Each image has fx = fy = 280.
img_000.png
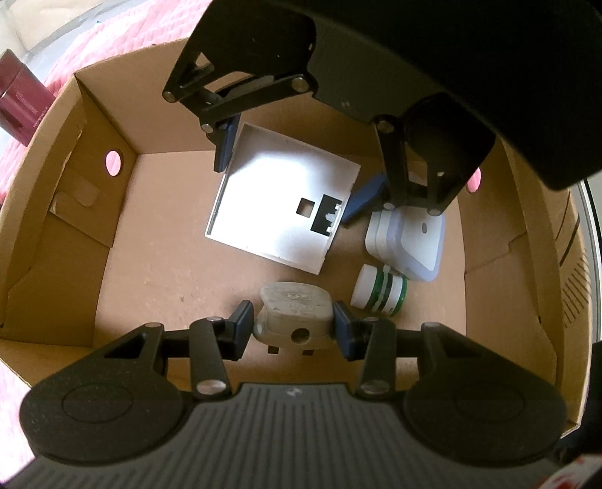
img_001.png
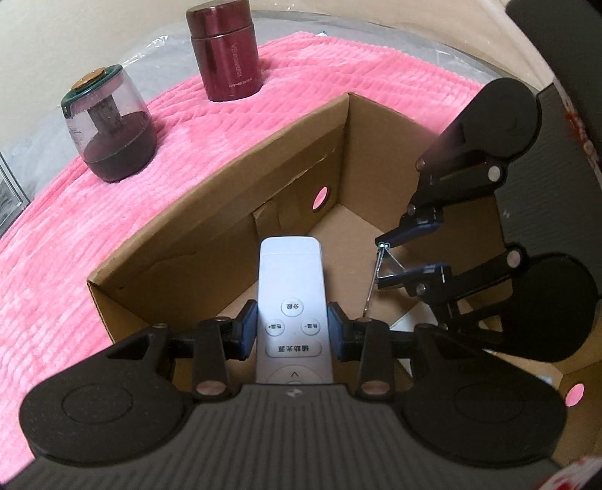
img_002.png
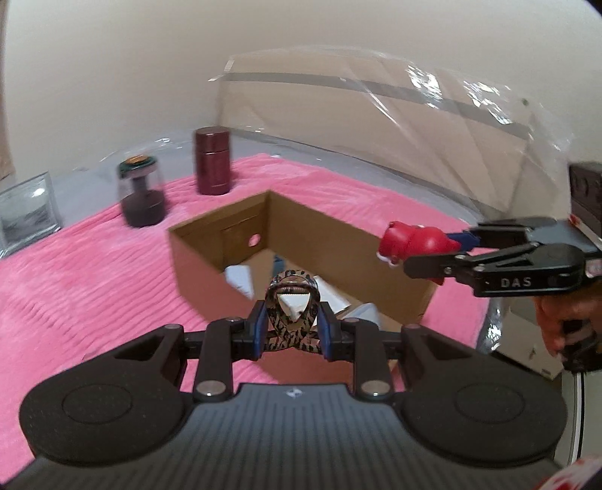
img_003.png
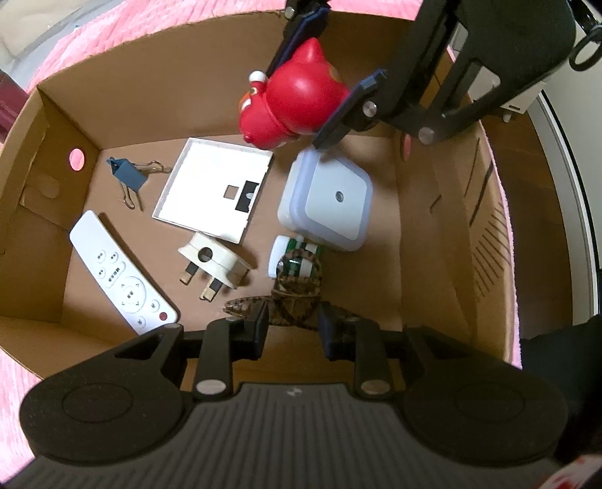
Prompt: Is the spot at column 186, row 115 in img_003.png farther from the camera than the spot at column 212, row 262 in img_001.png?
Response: yes

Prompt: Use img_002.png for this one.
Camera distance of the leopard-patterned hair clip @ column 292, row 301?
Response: about 0.147 m

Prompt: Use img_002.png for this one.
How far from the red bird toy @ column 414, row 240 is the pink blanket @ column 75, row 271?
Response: about 0.599 m

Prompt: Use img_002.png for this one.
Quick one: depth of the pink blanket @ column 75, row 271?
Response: about 0.447 m

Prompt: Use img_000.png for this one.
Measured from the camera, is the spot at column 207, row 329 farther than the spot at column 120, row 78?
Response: no

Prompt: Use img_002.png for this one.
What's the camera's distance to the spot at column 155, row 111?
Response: about 1.231 m

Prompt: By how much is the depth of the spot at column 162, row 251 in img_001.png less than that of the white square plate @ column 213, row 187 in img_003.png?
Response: 0.098 m

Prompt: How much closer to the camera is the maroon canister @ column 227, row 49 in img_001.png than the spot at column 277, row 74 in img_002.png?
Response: 0.890 m

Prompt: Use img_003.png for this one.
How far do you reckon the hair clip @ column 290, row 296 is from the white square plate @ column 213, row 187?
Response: about 0.120 m

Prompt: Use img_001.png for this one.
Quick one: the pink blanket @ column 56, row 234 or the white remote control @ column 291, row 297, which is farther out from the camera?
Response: the pink blanket

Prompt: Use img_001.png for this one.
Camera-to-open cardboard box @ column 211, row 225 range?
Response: about 0.158 m

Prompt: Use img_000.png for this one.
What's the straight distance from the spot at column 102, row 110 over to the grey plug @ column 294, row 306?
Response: about 0.235 m

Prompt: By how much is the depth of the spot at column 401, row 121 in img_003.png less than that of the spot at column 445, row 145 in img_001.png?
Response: 0.031 m

